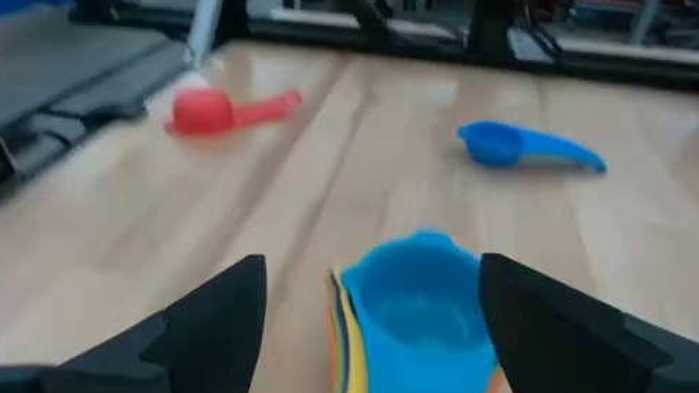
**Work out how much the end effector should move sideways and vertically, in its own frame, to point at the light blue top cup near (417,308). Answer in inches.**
right: 1.3; down: 2.8

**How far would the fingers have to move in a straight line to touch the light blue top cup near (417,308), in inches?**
4.6

